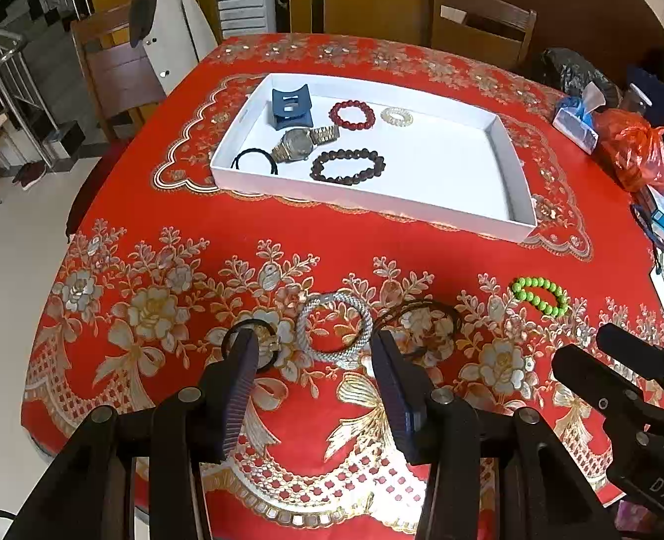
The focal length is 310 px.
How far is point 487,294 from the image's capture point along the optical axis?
260 mm

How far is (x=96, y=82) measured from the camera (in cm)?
63.0

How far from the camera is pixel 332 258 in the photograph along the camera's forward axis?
0.877 ft

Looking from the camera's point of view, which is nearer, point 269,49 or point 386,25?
point 269,49

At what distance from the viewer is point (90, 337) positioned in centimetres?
21.3

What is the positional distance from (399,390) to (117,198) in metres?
0.362

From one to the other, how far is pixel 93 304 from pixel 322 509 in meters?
0.271

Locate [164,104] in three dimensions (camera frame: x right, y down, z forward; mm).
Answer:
(-263, -264, 383)

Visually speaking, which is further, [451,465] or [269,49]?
[269,49]

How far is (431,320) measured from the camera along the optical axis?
24.5cm

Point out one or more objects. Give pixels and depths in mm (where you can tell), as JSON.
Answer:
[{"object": "thin black ring", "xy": [275, 348]}, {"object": "red flowery cloth", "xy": [198, 219], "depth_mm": 279}, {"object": "sparkly silver rope", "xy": [334, 331]}, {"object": "metal watch", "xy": [302, 142], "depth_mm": 308}, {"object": "shallow white rectangular tray", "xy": [511, 174], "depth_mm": 321}]

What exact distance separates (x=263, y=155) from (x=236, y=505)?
339mm

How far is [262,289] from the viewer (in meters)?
0.250

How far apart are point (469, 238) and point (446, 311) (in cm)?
8.8

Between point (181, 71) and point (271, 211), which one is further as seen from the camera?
point (181, 71)

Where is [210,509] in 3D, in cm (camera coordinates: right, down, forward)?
(-8.7, 18.0, 16.2)

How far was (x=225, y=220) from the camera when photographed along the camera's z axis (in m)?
0.280

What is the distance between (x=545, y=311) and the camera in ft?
0.825
